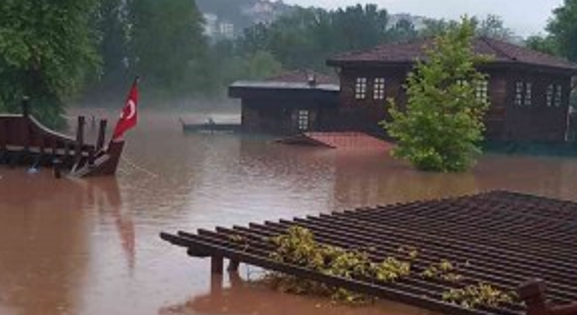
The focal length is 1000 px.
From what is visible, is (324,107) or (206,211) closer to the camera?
(206,211)

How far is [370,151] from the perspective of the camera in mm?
37721

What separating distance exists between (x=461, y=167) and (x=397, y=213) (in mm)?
15060

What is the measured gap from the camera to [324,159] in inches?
1327

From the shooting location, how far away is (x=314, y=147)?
38.9 m

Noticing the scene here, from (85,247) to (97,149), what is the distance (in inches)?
387

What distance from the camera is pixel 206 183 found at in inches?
975

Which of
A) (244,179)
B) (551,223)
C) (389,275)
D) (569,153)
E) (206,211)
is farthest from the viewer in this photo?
(569,153)

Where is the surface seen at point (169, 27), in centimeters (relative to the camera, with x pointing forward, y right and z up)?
(7688, -898, 986)

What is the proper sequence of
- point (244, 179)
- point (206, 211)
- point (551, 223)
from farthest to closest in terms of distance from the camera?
point (244, 179) → point (206, 211) → point (551, 223)

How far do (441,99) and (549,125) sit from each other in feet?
46.6

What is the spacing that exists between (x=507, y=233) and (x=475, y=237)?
0.85 metres

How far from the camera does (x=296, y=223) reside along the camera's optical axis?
1332 cm

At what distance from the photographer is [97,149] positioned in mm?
23754

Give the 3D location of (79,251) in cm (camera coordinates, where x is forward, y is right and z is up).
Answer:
(1382, -290, -131)

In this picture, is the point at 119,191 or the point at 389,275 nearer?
the point at 389,275

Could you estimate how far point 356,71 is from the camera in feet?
143

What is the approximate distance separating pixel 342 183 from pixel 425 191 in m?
2.42

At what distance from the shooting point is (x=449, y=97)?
30.3m

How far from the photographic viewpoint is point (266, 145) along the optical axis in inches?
1581

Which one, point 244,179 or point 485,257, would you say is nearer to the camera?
point 485,257

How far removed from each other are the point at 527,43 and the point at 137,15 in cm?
3042

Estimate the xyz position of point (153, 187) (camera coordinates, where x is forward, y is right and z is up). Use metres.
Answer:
(23.01, -3.09, -0.70)
